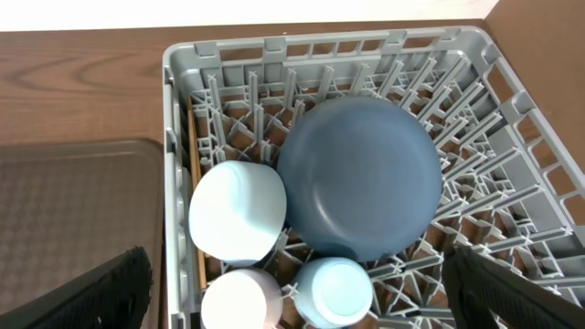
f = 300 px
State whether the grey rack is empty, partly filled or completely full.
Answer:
partly filled
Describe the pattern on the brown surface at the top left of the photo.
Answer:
wood grain
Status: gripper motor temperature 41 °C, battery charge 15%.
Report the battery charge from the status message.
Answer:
The battery charge is 15%.
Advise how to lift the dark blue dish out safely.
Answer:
Grip it gently by the rim and lift it straight up without knocking the pieces beside it.
Looking at the picture, what's the actual width of the blue plate located at (360, 178) in inches?
Answer:
About 6.8 inches
